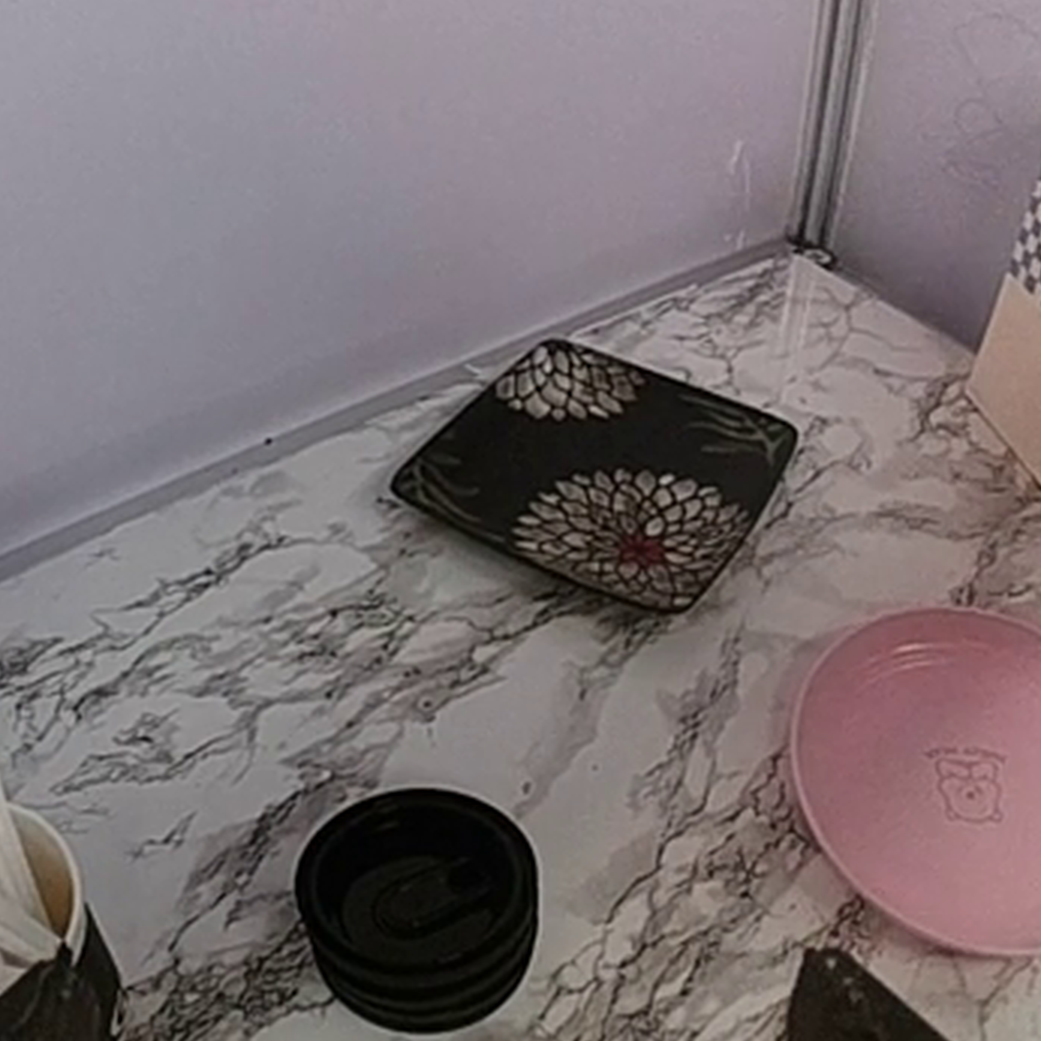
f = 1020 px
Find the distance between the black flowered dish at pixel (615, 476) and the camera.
about 60.6 cm
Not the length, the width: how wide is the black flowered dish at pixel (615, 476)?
about 18.9 cm
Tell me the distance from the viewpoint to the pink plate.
about 43.4 cm
